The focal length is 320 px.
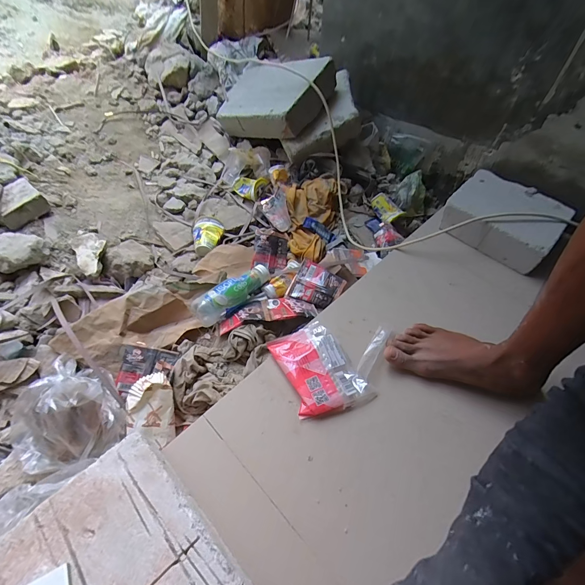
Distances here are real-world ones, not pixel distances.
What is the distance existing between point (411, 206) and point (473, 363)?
539 mm

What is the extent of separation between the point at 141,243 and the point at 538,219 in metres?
0.881

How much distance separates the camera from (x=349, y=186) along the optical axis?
2.908ft

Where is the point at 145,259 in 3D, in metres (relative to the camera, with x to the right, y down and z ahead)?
(-0.326, -0.073, 0.702)

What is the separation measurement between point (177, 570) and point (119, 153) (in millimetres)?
953

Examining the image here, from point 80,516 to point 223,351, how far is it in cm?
30.2

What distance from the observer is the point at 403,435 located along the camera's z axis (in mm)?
493

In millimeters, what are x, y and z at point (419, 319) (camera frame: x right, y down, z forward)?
(251, 53, 626)

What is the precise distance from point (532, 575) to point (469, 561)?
0.046m

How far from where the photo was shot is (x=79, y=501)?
1.193 ft

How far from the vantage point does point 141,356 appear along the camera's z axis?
574mm

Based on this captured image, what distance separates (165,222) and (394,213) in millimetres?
596

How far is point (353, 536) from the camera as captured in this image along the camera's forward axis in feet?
1.346

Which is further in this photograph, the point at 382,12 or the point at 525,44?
the point at 382,12

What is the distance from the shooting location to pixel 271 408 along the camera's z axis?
1.663 feet

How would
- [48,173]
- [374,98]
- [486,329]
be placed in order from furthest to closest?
1. [374,98]
2. [48,173]
3. [486,329]

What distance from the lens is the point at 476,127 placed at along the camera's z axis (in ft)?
2.680

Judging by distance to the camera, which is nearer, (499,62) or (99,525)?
(99,525)

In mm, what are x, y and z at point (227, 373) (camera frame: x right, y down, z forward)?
(-121, 150, 585)

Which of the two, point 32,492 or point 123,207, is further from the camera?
point 123,207

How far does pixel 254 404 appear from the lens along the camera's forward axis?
0.509 meters

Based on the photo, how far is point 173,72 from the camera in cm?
98.7

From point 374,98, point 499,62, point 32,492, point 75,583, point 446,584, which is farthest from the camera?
point 374,98
